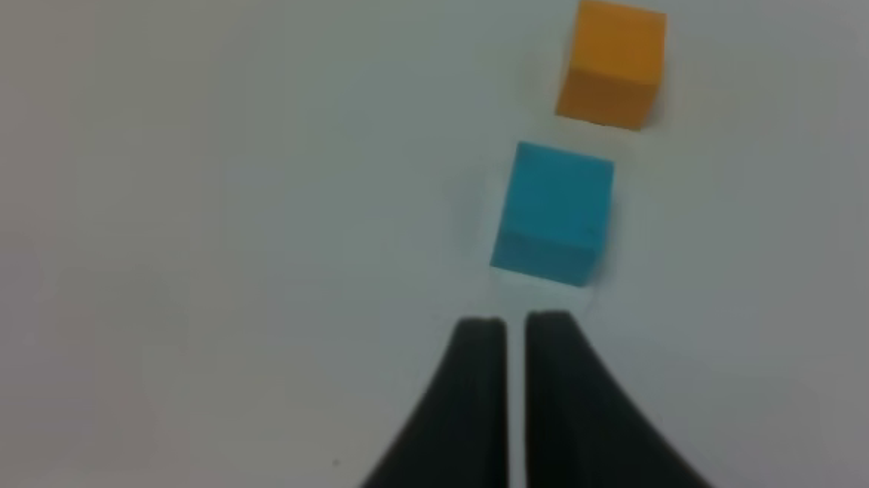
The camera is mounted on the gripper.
1. What distance along the pointing axis separates the jaws from the orange cube at pixel [611, 63]?
26.8cm.
2. How far am I from the blue cube at pixel [552, 209], measured at the fingertips?
22.9cm.
3. Relative to the gripper, is the orange cube at pixel [611, 63] on the left? (yes/no)
No.
